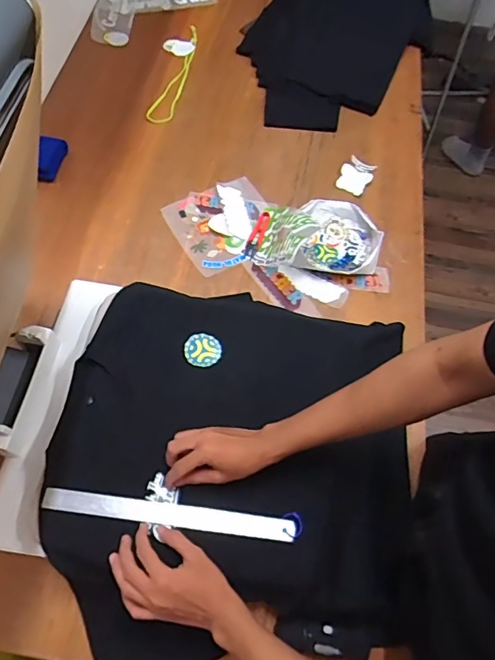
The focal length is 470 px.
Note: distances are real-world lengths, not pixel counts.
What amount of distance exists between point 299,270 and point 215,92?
54.1 centimetres

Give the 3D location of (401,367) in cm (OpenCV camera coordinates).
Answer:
(17.1, 4.1, 52.3)

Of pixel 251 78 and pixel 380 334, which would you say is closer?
pixel 380 334

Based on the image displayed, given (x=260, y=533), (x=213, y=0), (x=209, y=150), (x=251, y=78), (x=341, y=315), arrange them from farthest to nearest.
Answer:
1. (x=213, y=0)
2. (x=251, y=78)
3. (x=209, y=150)
4. (x=341, y=315)
5. (x=260, y=533)

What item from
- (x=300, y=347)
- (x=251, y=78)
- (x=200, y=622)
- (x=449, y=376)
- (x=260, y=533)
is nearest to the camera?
(x=449, y=376)

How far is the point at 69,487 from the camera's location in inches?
24.51

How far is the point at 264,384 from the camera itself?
2.371ft

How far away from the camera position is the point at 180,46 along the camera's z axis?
119.7 centimetres

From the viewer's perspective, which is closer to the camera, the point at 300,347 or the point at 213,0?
the point at 300,347

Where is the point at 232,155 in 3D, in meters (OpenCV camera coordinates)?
(-0.035, -0.390, 1.051)

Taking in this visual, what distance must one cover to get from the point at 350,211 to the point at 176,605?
2.539 ft

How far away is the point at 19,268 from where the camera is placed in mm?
861

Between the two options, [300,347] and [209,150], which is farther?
[209,150]

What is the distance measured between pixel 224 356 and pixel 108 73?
91.3 centimetres

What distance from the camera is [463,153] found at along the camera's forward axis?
237.6 centimetres

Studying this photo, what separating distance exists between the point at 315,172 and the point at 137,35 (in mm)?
610

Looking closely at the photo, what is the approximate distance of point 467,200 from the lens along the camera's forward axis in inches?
86.04

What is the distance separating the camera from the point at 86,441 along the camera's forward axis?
0.656 meters

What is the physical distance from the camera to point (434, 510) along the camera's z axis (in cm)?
52.2

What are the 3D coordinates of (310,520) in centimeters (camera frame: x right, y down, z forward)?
(8.4, 25.4, 62.8)

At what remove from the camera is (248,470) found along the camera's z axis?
61.0 cm

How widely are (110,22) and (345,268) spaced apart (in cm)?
93.0

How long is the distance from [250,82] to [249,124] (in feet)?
0.484
